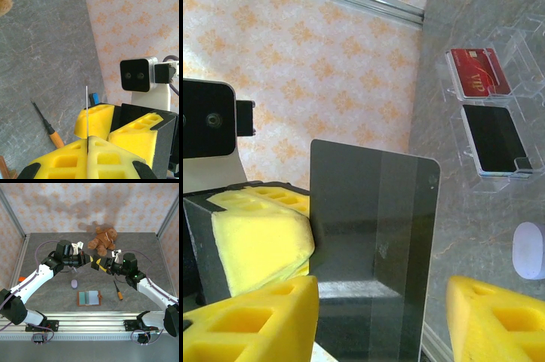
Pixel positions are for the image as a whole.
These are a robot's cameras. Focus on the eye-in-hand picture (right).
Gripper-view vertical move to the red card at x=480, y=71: up
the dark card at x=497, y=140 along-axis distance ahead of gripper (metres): 0.219
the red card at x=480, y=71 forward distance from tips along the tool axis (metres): 0.297
